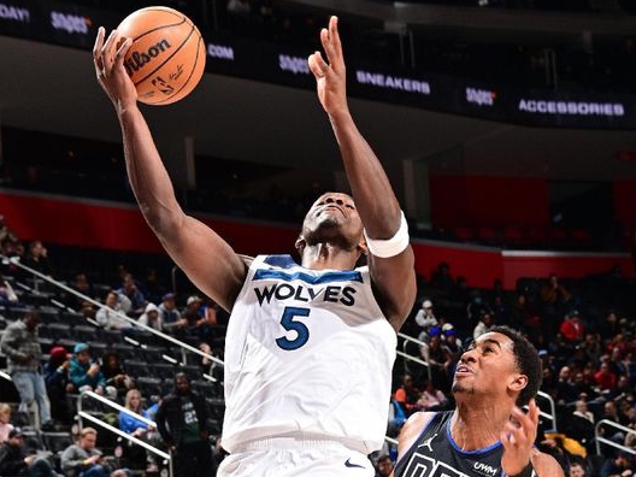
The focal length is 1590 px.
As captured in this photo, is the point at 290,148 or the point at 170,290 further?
the point at 290,148

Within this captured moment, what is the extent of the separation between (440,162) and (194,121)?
252 inches

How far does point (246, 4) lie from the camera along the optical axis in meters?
29.3

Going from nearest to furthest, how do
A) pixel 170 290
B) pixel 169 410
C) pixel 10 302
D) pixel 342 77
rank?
pixel 342 77, pixel 169 410, pixel 10 302, pixel 170 290

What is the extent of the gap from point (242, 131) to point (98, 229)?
196 inches

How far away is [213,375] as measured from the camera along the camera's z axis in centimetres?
2000

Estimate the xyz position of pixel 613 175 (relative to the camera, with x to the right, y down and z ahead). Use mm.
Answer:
(6900, -1476, 37196)

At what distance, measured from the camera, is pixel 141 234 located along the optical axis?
2856cm

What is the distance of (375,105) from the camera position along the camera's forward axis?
1187 inches

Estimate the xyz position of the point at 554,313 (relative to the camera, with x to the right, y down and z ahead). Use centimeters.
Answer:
(423, 135, 2851)

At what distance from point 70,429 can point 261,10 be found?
45.3 feet

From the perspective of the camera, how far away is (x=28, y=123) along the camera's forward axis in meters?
30.1

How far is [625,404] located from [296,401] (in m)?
18.7

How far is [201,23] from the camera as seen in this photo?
28029 millimetres

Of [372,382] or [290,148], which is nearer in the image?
[372,382]

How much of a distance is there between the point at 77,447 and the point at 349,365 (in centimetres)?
1086

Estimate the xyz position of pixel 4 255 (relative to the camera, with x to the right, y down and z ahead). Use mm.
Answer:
(-4518, 252, 22825)

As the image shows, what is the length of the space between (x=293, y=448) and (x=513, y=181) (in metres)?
31.9

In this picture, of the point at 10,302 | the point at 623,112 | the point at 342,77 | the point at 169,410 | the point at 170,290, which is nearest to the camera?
the point at 342,77

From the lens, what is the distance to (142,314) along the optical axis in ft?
70.8

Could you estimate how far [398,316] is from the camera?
5.54 meters

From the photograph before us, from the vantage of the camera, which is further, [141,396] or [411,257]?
[141,396]

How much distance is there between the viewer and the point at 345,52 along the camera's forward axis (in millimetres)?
29276
